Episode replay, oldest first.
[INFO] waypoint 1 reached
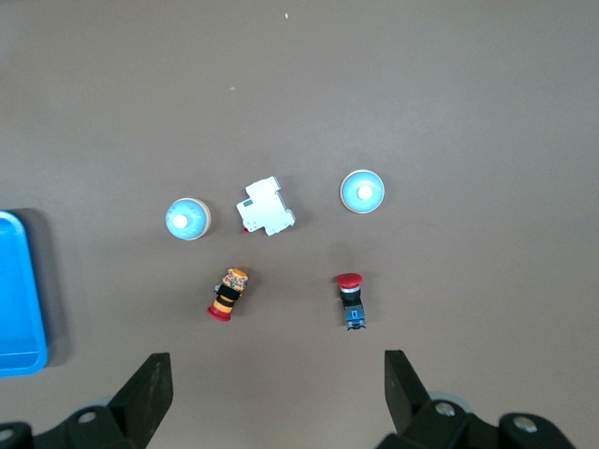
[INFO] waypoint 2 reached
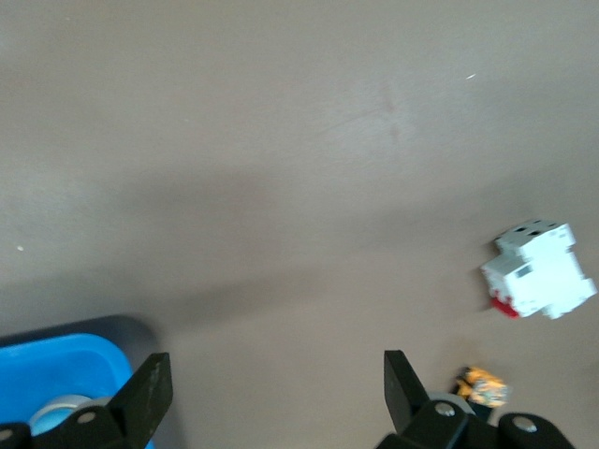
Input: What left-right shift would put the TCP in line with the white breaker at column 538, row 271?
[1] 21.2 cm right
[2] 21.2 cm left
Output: 1
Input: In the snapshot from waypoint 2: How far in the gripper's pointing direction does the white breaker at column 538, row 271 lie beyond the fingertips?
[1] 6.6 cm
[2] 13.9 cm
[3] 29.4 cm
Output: 2
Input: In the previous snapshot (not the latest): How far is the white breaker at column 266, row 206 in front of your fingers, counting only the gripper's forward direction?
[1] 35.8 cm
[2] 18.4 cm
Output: 1
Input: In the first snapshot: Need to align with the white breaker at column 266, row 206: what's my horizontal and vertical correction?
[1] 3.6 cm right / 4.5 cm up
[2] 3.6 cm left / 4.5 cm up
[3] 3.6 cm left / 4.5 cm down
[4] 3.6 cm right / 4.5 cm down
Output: 2
